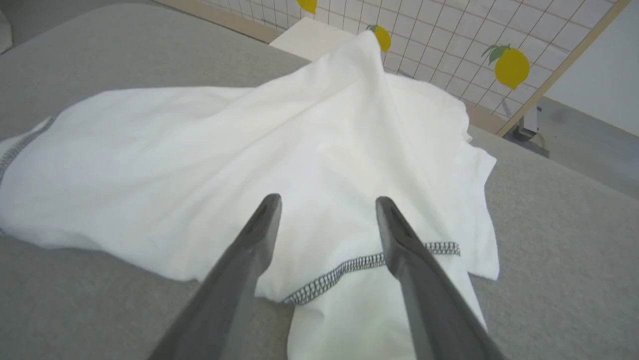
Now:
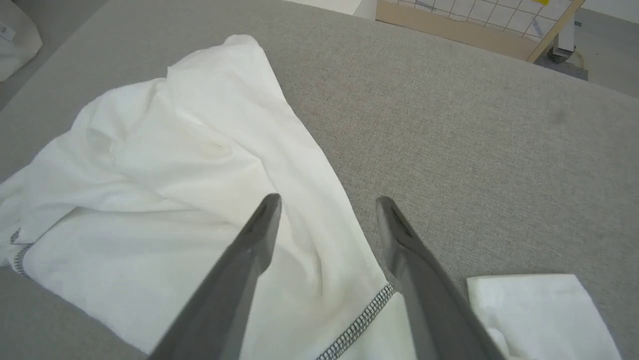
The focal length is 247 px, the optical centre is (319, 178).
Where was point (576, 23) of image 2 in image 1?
[538, 108]
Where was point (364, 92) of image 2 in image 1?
hidden
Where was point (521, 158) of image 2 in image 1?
[514, 247]
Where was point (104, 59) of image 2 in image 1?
[57, 72]
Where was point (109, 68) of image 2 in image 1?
[59, 82]
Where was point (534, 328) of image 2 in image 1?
out of view
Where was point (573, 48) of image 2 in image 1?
[536, 130]
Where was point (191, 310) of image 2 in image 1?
on the gripper
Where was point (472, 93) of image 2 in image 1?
hidden
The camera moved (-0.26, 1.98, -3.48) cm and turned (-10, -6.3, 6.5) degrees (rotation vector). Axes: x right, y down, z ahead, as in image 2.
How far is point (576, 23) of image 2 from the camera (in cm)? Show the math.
In image 1: (538, 108)
Lens distortion: too large to triangulate
Depth ~ 70.0 cm
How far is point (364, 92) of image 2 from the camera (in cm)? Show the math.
In image 1: hidden, so can't triangulate
Depth ~ 23.2 cm
